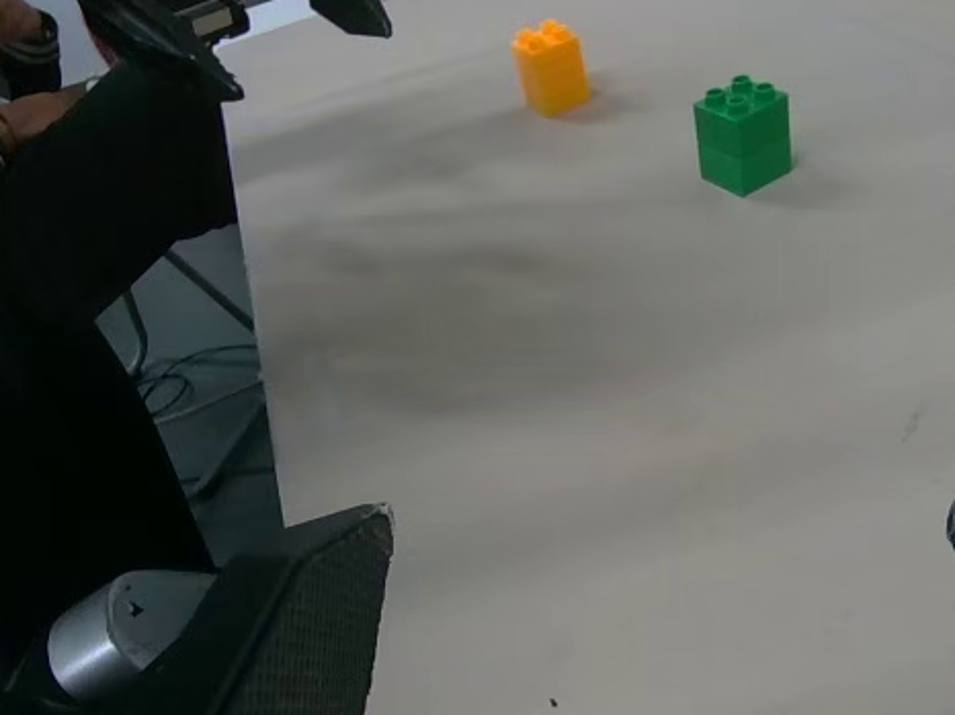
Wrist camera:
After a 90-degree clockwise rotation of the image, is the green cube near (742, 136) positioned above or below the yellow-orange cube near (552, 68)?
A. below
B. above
A. below
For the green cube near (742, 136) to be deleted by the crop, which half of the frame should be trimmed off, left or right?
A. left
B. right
B. right
